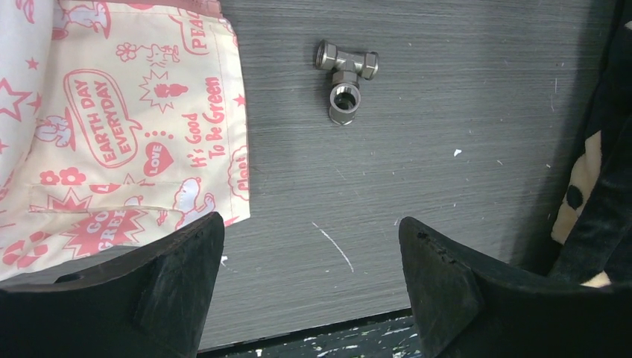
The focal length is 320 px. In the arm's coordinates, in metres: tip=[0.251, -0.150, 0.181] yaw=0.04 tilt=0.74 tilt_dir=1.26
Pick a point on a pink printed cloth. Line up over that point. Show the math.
Pink printed cloth: at (124, 145)
Where the gripper would land: (259, 168)
Offset right in the image ≈ -0.111 m
Offset up in the image ≈ 0.024 m
Image right, in the arm's axes = (cos(yaw), sin(yaw)) = (cos(0.04), sin(0.04)) = (0.999, 0.040)
Image up, in the arm's axes = (-sin(yaw), cos(yaw)) = (-0.040, 0.999)
Move = offset right * image right + offset up * image up = -0.111 * (0.999, 0.040) + 0.024 * (-0.040, 0.999) = (-0.112, 0.020) m
Target = tip + move = (0.251, -0.150) + (-0.112, 0.020) = (0.139, -0.130) m
Length of the move = sqrt((-0.112)^2 + 0.020^2) = 0.114 m
Lined up before moving (within 0.02 m)? 0.114 >= 0.02, so no
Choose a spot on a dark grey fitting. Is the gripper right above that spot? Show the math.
Dark grey fitting: at (352, 65)
Where the gripper would land: (259, 168)
Offset right in the image ≈ 0.081 m
Offset up in the image ≈ 0.094 m
Image right, in the arm's axes = (cos(yaw), sin(yaw)) = (cos(0.04), sin(0.04)) = (0.999, 0.040)
Image up, in the arm's axes = (-sin(yaw), cos(yaw)) = (-0.040, 0.999)
Move = offset right * image right + offset up * image up = 0.081 * (0.999, 0.040) + 0.094 * (-0.040, 0.999) = (0.077, 0.097) m
Target = tip + move = (0.251, -0.150) + (0.077, 0.097) = (0.328, -0.053) m
Length of the move = sqrt(0.077^2 + 0.097^2) = 0.124 m
Lined up (within 0.02 m)? 0.124 >= 0.02, so no
